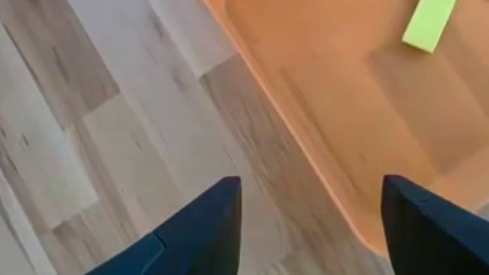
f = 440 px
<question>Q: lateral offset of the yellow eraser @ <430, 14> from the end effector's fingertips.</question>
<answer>8 cm right</answer>
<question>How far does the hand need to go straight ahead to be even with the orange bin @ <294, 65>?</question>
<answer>17 cm</answer>
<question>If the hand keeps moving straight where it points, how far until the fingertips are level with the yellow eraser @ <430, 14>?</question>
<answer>17 cm</answer>
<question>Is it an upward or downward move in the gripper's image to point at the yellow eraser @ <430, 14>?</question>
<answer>up</answer>
